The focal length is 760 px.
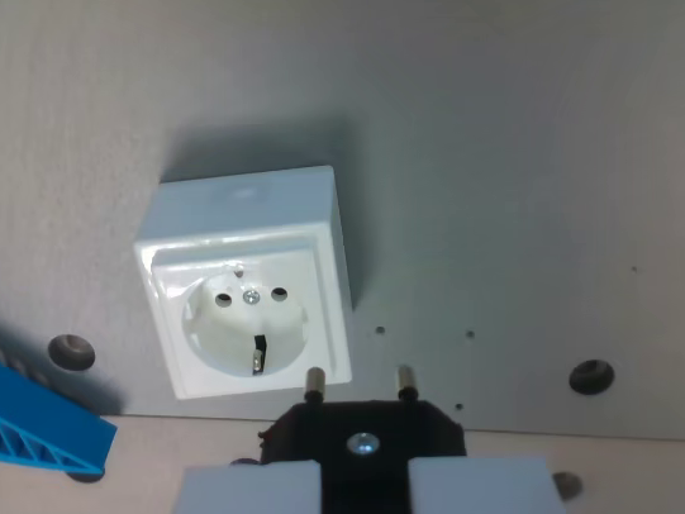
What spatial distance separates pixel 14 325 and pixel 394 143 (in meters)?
0.166

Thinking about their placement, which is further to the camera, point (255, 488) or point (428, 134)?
point (428, 134)

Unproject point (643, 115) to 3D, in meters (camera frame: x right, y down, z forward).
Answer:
(0.103, -0.048, 0.266)

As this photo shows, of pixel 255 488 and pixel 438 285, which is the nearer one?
pixel 255 488

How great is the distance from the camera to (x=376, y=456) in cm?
11.2

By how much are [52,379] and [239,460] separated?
0.279 feet

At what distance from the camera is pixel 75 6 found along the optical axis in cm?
25.0

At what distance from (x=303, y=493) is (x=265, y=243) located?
141 millimetres

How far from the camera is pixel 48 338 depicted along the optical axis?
309 millimetres

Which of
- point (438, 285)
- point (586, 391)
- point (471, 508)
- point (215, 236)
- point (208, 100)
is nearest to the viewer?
point (471, 508)

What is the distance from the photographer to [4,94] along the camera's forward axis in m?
0.264

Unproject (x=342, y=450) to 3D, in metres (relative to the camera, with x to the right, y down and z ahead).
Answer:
(0.000, 0.029, 0.114)

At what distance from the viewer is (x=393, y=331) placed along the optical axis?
304mm

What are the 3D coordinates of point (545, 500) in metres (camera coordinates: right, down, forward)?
(0.027, 0.032, 0.101)

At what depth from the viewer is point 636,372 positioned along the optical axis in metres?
0.314

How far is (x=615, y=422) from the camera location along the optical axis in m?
0.326

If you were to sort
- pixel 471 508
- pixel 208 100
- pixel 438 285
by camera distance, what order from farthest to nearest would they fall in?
pixel 438 285 > pixel 208 100 > pixel 471 508

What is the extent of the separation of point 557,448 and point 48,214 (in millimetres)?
228

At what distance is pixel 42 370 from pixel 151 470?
0.213ft

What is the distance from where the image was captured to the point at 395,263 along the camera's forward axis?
290 millimetres

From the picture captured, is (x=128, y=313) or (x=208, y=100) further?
(x=128, y=313)

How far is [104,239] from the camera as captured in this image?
28.8 cm

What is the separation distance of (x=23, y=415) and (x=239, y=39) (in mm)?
161
